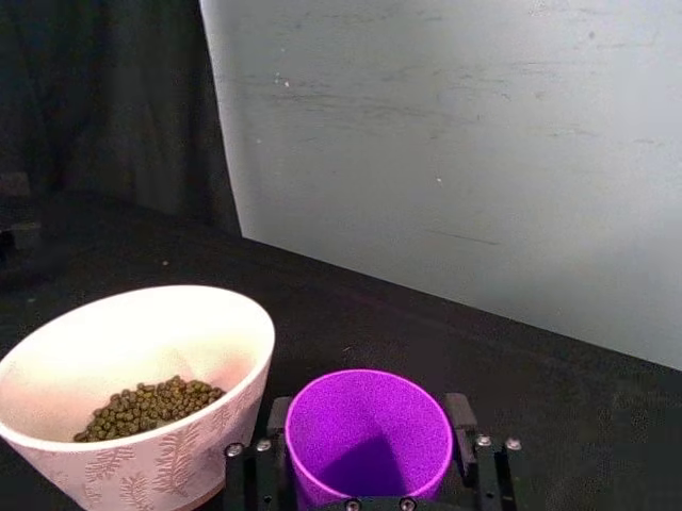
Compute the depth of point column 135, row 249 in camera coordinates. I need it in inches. ~20.8 in.
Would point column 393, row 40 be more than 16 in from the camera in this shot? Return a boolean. True
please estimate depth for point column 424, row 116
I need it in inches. ~26.4 in.
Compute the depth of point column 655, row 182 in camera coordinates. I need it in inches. ~20.9 in.
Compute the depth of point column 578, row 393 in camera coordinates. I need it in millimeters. ~299 mm.
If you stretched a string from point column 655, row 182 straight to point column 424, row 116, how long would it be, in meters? ~0.329 m.
